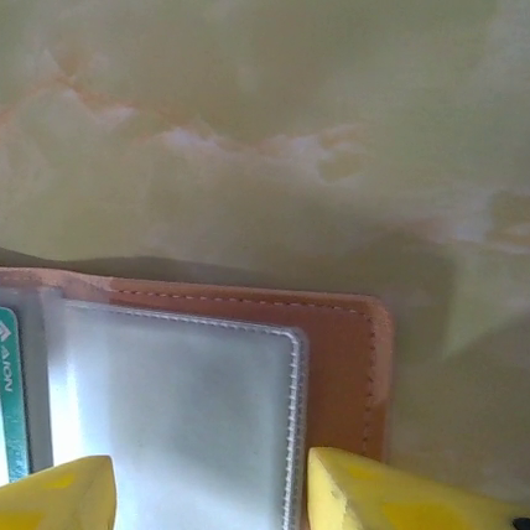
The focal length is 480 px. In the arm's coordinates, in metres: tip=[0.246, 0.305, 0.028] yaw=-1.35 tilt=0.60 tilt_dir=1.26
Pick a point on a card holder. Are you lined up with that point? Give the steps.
Card holder: at (346, 360)
Spot straight below the gripper: (233, 452)
Offset right in the picture ≈ 0.022 m
Offset up in the picture ≈ 0.022 m
Picture right, in the arm's axes = (cos(yaw), sin(yaw)) = (cos(-1.35), sin(-1.35)) = (0.219, -0.976)
Picture up, in the arm's axes = (-sin(yaw), cos(yaw)) = (0.976, 0.219)
Move = offset right * picture right + offset up * picture up = 0.022 * (0.219, -0.976) + 0.022 * (0.976, 0.219) = (0.026, -0.017) m
Target = tip + move = (0.246, 0.305) + (0.026, -0.017) = (0.272, 0.288) m
Distance to move = sqrt(0.026^2 + (-0.017)^2) = 0.031 m
Lined up (within 0.02 m)? 0.031 >= 0.02, so no
